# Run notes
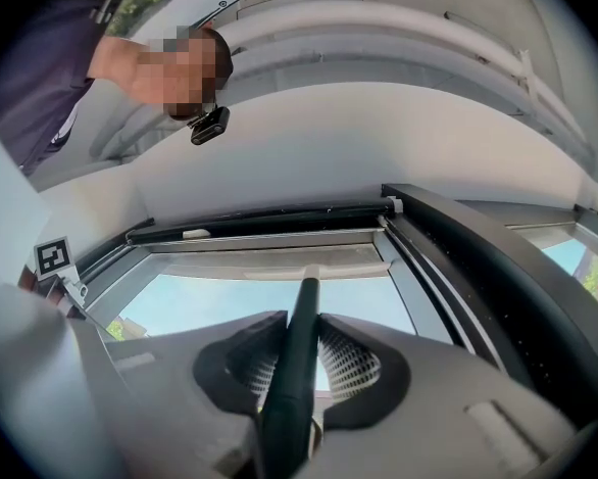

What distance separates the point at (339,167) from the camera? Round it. 32 cm
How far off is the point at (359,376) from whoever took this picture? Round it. 6 cm
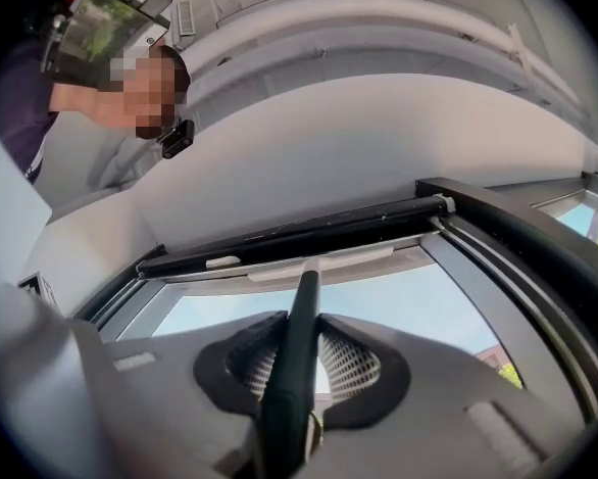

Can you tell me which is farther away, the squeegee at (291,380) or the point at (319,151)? the point at (319,151)
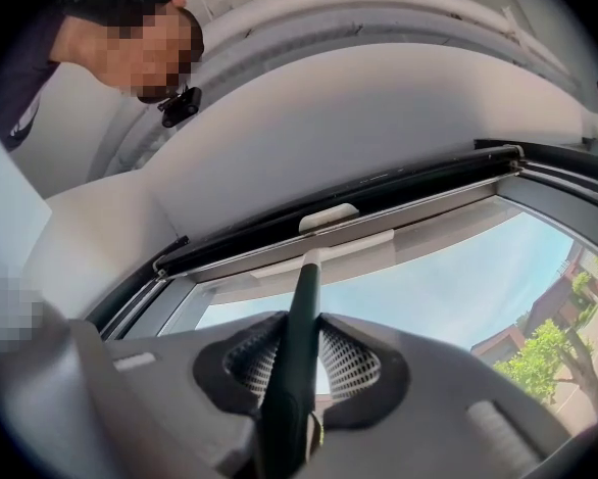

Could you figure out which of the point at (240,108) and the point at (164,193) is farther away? the point at (164,193)
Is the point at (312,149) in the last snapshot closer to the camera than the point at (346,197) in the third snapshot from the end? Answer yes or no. yes
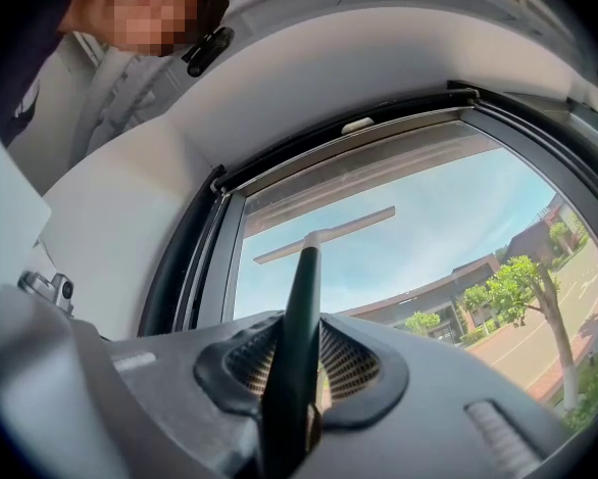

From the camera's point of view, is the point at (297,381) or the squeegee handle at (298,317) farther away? the squeegee handle at (298,317)
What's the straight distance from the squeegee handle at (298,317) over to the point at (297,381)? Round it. 4 cm
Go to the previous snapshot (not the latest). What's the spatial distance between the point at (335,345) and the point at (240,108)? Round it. 38 cm
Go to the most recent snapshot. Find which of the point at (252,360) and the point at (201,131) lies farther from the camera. the point at (201,131)
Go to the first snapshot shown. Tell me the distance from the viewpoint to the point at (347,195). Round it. 35 cm
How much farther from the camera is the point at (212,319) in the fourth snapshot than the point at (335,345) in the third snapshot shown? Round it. 15 cm
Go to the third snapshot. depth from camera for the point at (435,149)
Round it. 24 cm
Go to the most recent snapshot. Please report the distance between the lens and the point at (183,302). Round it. 22 cm
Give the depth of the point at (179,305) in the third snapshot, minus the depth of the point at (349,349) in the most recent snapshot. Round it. 21 cm
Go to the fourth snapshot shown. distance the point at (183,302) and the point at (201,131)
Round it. 46 cm
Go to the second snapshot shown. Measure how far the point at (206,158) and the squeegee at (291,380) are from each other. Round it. 42 cm
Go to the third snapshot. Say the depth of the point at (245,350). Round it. 6 cm
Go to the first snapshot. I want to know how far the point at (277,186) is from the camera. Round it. 36 cm
